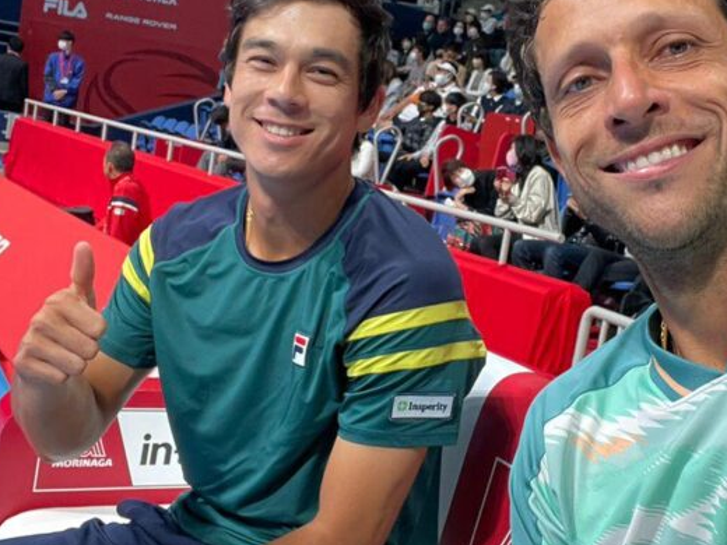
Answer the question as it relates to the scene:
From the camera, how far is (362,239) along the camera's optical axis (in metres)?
2.17

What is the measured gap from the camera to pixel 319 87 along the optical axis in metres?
2.26

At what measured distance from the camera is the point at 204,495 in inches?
87.2

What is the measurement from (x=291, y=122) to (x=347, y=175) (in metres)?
0.18

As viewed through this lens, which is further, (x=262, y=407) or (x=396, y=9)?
(x=396, y=9)

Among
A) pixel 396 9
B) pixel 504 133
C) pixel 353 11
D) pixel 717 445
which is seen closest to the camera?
pixel 717 445

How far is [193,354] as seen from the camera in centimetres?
224

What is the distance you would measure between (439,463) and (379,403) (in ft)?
1.03

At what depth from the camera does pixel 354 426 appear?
198 cm

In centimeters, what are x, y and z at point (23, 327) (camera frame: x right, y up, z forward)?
(-179, -29, 589)

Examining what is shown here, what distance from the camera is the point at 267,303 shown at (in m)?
2.16

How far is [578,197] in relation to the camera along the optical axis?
1423mm

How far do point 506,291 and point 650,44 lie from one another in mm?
4256

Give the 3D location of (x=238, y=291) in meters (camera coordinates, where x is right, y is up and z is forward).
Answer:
(-0.25, -0.04, 2.21)

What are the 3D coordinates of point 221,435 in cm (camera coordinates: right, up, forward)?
(-28, -32, 217)

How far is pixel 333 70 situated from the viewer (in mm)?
2287

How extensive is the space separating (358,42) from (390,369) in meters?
0.76

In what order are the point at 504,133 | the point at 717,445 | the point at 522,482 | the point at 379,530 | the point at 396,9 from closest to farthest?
1. the point at 717,445
2. the point at 522,482
3. the point at 379,530
4. the point at 504,133
5. the point at 396,9

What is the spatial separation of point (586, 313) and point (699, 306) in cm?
324

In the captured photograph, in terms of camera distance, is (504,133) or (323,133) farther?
(504,133)

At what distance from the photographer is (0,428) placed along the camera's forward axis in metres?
2.57

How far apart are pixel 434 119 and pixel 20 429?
11827mm

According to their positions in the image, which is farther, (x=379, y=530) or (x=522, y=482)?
(x=379, y=530)
